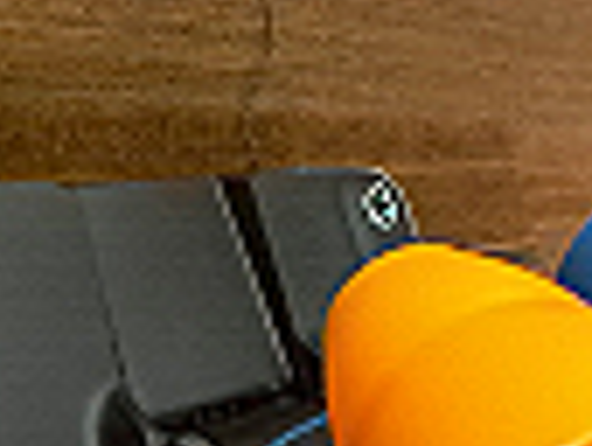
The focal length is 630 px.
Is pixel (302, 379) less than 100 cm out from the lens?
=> Yes.
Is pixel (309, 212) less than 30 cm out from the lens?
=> No.
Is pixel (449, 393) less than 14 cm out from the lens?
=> No.
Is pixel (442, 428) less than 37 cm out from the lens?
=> Yes.
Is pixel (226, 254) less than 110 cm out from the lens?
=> Yes.
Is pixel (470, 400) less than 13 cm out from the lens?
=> No.
